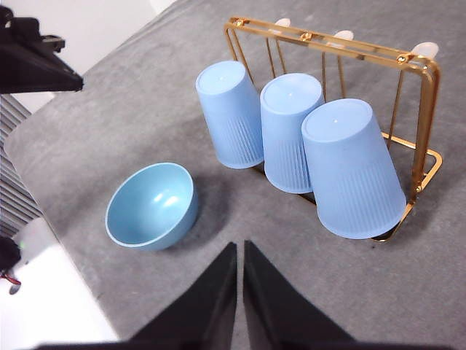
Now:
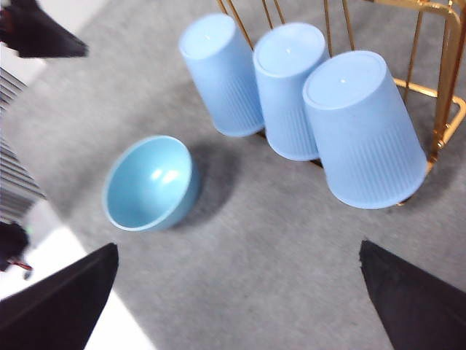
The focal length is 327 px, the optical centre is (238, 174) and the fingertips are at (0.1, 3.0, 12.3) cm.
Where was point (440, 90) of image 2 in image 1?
[418, 141]
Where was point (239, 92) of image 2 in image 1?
[244, 128]
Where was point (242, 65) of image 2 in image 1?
[248, 105]
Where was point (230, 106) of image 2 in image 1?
[234, 140]
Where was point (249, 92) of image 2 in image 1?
[252, 129]
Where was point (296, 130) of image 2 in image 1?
[293, 165]
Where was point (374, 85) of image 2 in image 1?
[362, 125]
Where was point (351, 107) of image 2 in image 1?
[342, 141]
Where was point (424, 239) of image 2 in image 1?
[404, 274]
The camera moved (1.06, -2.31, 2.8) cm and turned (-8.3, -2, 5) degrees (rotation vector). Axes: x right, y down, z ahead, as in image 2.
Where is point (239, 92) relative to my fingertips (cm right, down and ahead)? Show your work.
Same point in image 1: (244, 128)
Lens distortion: small
With the camera's turn undone = (244, 128) rotated by (8.3, 2, -5) degrees = (250, 77)
Shift in y = 77 − 92 = -15 px
Pixels from centre = 77 − 174 = -97 px
Depth = (focal length × move down − pixels from centre × move ahead) ÷ shift = (327 × (-2.31) − (-97) × 2.8) ÷ (-15) = (-755.37 − (-271.6)) ÷ (-15) = -483.77 ÷ (-15) = 32.3 cm
Right of the camera = (x − centre x) × depth ÷ focal length = (239 − 238) × 32.3 ÷ 327 = 0.1 cm
Down from the camera = (y − centre y) × depth ÷ focal length = (92 − 174) × 32.3 ÷ 327 = -8.1 cm
Offset = (right, down, depth) − fingertips = (0.1, -8.1, 32.3) − (0.1, 3.0, 12.3) = (0.0, -11.1, 20.0) cm
Would the fingertips close on that exact spot? no
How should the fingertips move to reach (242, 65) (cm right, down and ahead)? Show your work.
Same point in image 1: (248, 105)
Lens distortion: small
With the camera's turn undone = (248, 105) rotated by (8.3, 2, -5) degrees = (252, 52)
Shift in y = 52 − 65 = -13 px
Pixels from centre = 52 − 174 = -122 px
Depth = (focal length × move down − pixels from centre × move ahead) ÷ shift = (327 × (-2.31) − (-122) × 2.8) ÷ (-13) = (-755.37 − (-341.6)) ÷ (-13) = -413.77 ÷ (-13) = 31.8 cm
Right of the camera ≈ 0.4 cm
Down from the camera ≈ -10.4 cm
Offset = (right, down, depth) − fingertips = (0.4, -10.4, 31.8) − (0.1, 3.0, 12.3) = (0.3, -13.4, 19.5) cm
Would the fingertips close on that exact spot? no
